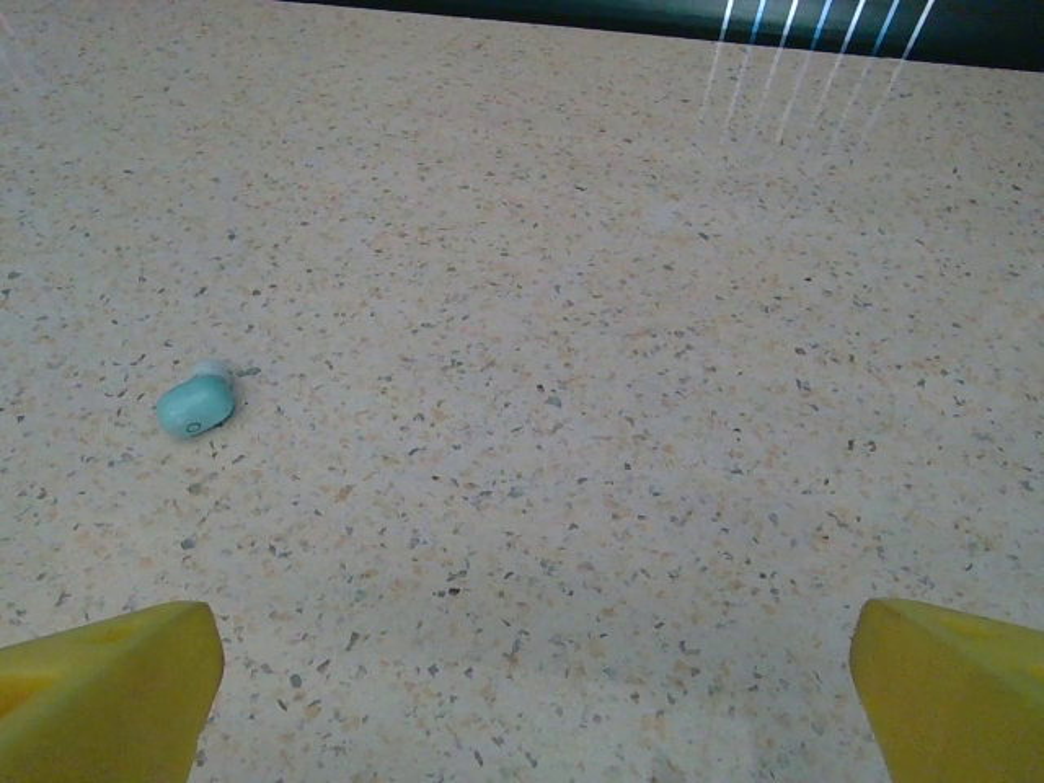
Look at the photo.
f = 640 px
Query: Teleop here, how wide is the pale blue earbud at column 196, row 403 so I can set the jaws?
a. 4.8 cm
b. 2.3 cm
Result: b.
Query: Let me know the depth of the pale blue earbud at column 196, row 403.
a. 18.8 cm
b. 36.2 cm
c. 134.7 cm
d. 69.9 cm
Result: a.
